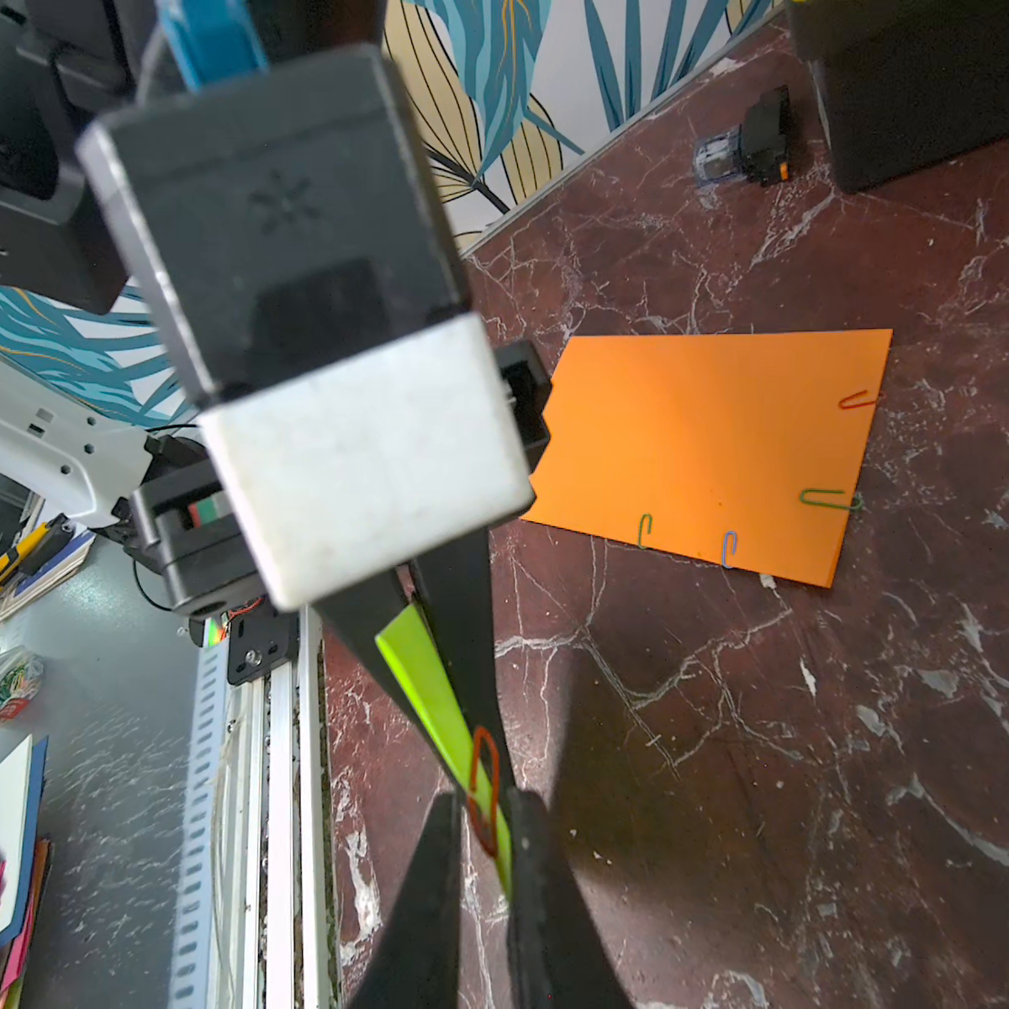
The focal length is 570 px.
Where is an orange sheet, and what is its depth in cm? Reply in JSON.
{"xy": [699, 429], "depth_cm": 35.8}
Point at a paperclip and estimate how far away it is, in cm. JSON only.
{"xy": [856, 506], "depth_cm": 29.1}
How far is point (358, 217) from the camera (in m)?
0.061
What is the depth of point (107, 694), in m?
0.564
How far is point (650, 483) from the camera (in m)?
0.358
